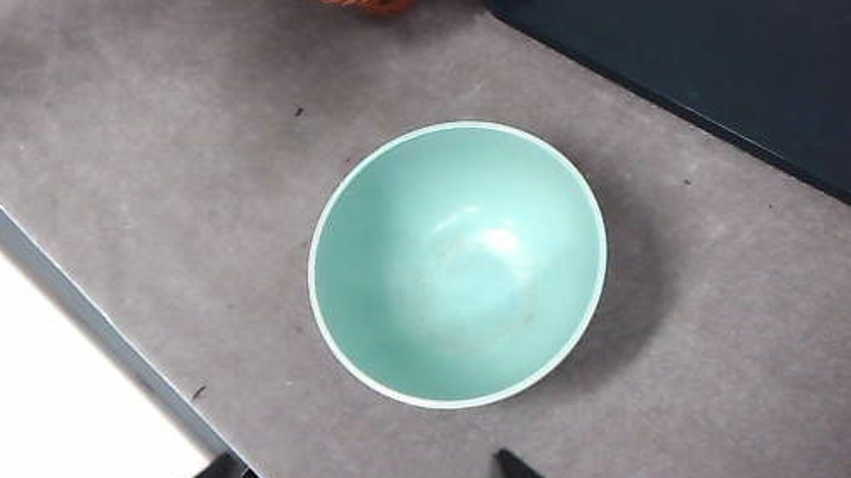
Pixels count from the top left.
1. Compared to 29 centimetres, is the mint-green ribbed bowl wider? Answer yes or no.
No
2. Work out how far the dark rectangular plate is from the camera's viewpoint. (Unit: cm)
35.2 centimetres
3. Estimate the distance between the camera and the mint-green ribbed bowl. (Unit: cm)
36.1 centimetres
